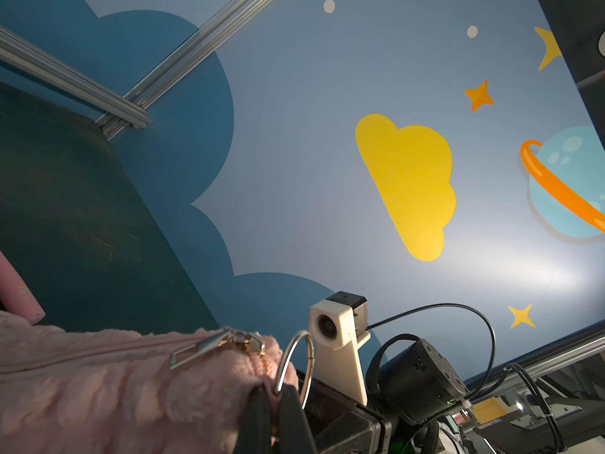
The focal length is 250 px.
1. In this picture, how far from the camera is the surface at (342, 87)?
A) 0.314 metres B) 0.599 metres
B
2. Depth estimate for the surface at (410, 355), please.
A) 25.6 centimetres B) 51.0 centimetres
A
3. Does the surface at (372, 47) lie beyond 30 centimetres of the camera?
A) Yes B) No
A
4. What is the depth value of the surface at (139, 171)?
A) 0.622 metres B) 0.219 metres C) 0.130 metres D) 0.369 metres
A
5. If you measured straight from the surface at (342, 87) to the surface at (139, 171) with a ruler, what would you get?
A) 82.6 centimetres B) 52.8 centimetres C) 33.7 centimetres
B
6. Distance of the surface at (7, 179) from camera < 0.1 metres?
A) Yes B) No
B
